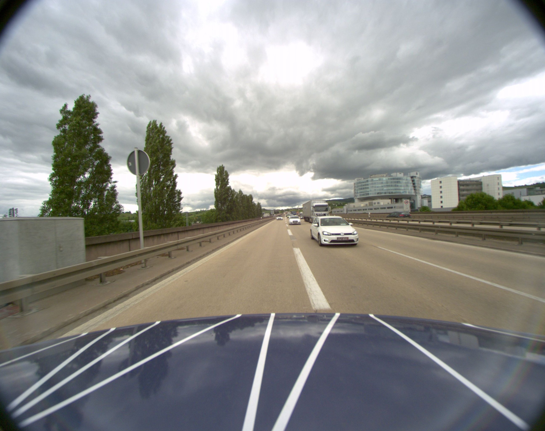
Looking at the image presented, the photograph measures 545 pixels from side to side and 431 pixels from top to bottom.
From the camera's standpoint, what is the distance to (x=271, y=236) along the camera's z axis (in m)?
15.4

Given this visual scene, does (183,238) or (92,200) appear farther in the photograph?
(92,200)

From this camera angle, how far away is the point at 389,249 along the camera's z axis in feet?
29.2

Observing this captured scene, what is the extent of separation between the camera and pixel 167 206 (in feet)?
81.8

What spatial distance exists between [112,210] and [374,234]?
22.4 m

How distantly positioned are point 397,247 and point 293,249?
16.6 ft

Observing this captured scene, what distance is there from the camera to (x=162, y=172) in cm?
2559

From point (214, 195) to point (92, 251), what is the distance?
52.2 m

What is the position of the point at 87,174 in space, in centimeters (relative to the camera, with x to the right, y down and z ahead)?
(-1503, -348, 1546)

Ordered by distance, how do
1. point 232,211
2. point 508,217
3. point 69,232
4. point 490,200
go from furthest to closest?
point 232,211 > point 490,200 > point 508,217 > point 69,232

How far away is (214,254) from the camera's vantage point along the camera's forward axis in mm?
8707

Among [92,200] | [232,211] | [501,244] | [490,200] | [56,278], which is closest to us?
[56,278]

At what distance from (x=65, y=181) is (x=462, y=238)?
2606cm

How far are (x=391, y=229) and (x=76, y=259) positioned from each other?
1976 centimetres

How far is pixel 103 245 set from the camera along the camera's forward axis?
17.7ft

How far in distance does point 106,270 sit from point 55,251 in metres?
0.94

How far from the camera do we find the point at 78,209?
14.1 m

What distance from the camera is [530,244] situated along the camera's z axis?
757cm

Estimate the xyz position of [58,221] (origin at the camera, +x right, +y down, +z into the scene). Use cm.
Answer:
(-1526, 25, 1361)

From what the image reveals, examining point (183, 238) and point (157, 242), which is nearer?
point (157, 242)

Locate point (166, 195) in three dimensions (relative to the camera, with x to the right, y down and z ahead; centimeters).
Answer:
(-1414, -293, 2516)

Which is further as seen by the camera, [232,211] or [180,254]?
[232,211]

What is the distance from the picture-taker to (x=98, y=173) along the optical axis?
15.5 m
